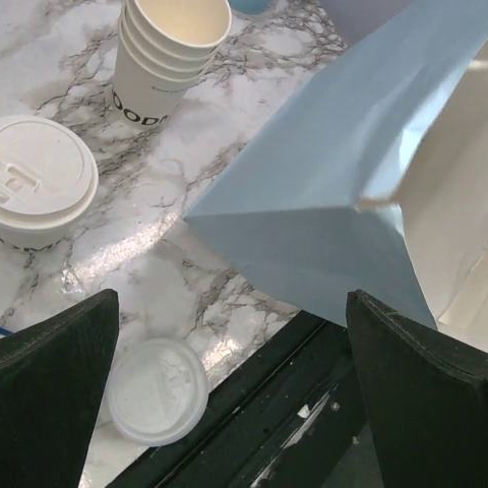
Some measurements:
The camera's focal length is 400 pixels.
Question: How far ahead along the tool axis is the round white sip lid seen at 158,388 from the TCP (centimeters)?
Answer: Looks like 5.5 cm.

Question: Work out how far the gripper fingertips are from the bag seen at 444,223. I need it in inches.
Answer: About 8.6 in straight-line.

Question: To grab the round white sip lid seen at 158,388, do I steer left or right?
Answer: The round white sip lid seen at 158,388? left.

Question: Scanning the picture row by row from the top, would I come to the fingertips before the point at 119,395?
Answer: Yes.

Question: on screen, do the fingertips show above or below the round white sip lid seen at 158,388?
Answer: The fingertips appear above the round white sip lid seen at 158,388 in the image.

